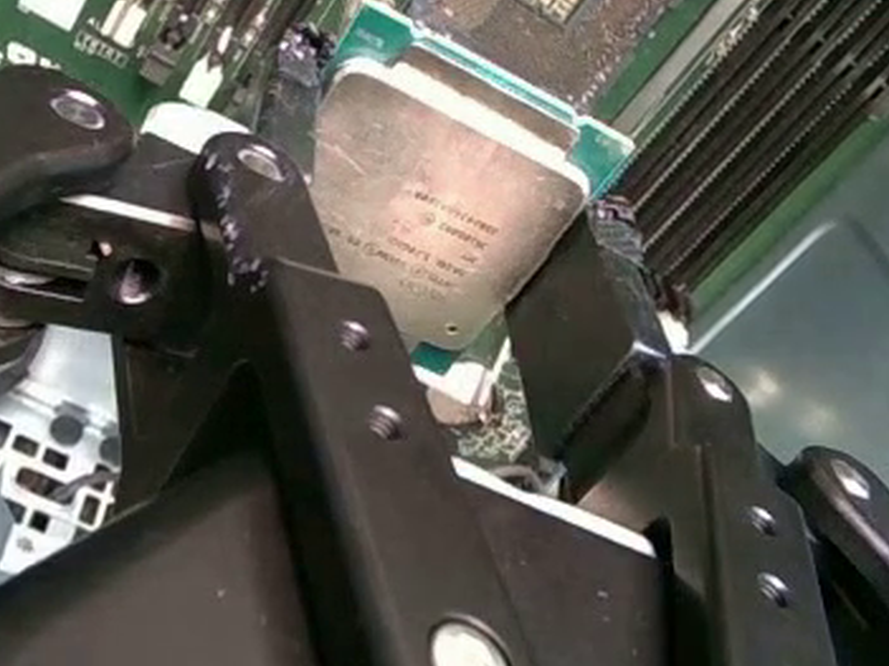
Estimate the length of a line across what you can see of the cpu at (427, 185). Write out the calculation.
True span ≈ 4.1 cm
Opposite edges: (318, 119), (545, 257)
Span in the image = sqrt((545 - 318)^2 + (257 - 119)^2) = 266 px
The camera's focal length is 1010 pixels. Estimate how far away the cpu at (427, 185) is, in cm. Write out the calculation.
Distance from the camera = focal length * true span / span in the image = 1010 * 4.1 / 266 = 15.6 cm
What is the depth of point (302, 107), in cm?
14.1
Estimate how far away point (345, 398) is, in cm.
8.0
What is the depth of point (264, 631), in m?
0.067
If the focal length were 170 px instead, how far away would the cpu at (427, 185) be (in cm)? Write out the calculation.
Distance from the camera = focal length * true span / span in the image = 170 * 4.1 / 266 = 2.6 cm
